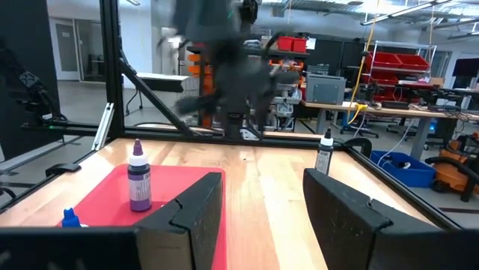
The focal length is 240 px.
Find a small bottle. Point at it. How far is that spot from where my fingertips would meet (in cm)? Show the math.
Where the fingertips would meet: at (262, 177), depth ~ 10.9 cm
Small bottle: at (138, 168), depth ~ 37.9 cm
Ahead = object depth - fingertip depth = 37.9 - 10.9 = 27.0 cm
Right of the fingertips ~ -16.7 cm
Down from the fingertips ~ 3.3 cm
Total distance = sqrt(ahead**2 + right**2 + down**2) = sqrt(27.0**2 + (-16.7)**2 + 3.3**2) = 31.9 cm
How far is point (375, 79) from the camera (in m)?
3.015
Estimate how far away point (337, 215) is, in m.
0.077
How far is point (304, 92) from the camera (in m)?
2.125
